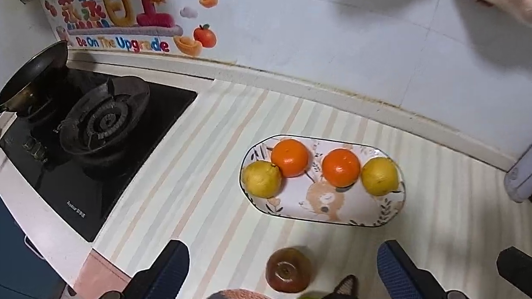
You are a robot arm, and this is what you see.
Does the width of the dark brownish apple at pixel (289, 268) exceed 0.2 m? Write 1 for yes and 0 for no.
0
